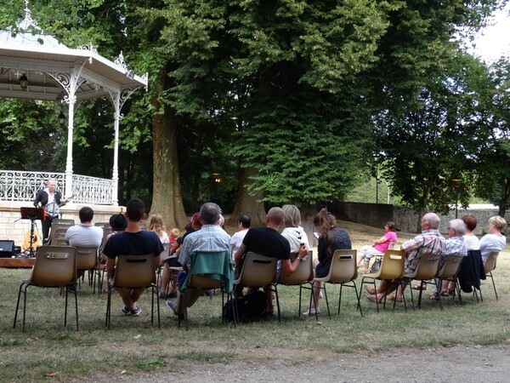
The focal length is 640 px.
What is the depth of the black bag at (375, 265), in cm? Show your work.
Edge pixels: (378, 257), (373, 273)
Physical span ~ 35.1 cm
Span in the image = sqrt((378 - 373)**2 + (273 - 257)**2) = 17 px
Depth = focal length * physical span / span in the image = 640 * 35.1 / 17 = 1321.4 cm
